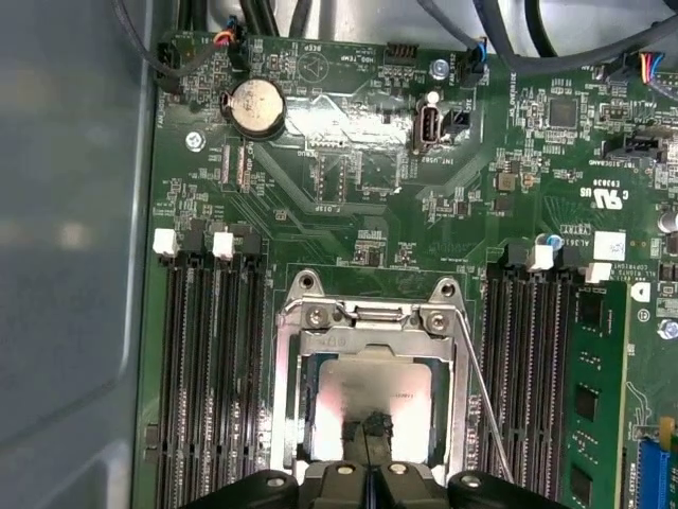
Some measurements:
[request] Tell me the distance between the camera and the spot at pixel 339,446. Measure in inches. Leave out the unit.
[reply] 6.2
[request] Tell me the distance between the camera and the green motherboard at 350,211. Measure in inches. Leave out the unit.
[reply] 6.6
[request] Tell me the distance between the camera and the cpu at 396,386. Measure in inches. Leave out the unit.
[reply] 6.3
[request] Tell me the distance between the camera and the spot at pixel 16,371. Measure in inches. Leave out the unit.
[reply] 3.9
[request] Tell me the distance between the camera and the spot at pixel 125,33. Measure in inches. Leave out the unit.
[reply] 5.7
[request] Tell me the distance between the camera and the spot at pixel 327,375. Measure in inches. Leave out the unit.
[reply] 6.2
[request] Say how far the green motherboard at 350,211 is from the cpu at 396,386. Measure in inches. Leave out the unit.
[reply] 2.7
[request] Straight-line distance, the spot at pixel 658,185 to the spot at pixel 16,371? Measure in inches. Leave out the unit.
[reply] 9.0
